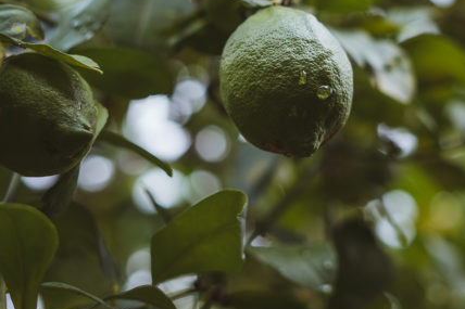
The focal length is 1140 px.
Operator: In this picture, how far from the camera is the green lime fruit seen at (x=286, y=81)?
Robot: 44 cm, roughly.
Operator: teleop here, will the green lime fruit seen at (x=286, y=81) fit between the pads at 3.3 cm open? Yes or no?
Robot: No.
